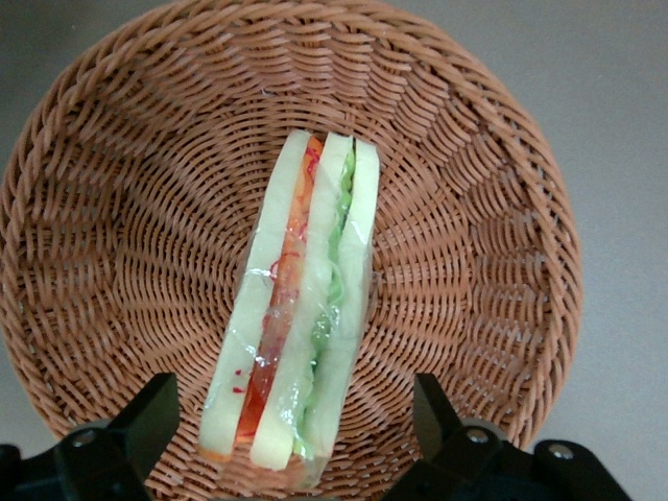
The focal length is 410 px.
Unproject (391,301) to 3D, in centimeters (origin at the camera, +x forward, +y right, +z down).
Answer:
(24.0, 3.2, 2.7)

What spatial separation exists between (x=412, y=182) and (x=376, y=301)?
0.236 ft

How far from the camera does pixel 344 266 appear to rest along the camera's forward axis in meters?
0.169

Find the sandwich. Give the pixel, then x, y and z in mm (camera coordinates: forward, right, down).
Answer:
(304,314), at (152, -12, 22)

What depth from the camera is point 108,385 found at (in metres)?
0.244

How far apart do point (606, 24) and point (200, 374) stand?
313 mm

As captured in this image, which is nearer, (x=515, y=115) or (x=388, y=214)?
(x=515, y=115)

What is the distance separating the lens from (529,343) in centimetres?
20.2

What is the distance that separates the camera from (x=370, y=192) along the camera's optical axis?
0.619ft

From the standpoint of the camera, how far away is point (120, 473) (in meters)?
0.088

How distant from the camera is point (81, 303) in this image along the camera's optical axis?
0.775 feet

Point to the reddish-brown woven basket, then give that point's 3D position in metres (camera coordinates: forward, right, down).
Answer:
(126, 231), at (0.240, -0.125, -0.015)

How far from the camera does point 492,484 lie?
9.9cm

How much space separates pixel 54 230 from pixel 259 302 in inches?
5.56

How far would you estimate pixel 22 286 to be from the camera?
21.3cm

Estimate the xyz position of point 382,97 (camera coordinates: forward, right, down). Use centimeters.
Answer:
(20.5, 2.3, -8.0)

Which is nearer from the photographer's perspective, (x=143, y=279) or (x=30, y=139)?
(x=30, y=139)

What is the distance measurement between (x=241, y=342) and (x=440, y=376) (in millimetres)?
149

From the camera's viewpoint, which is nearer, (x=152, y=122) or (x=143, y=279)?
(x=152, y=122)
